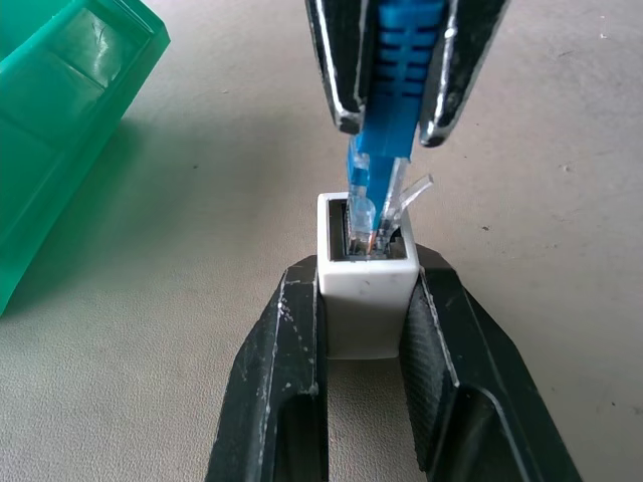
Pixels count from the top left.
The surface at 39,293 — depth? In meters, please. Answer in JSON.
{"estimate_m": 0.109}
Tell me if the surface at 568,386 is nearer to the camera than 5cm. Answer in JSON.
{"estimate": false}
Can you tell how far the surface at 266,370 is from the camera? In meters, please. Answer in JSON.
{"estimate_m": 0.062}
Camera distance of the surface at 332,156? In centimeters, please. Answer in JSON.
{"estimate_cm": 14.0}
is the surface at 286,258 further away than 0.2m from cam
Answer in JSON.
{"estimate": false}
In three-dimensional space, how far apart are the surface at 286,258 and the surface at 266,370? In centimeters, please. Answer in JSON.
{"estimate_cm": 5.2}
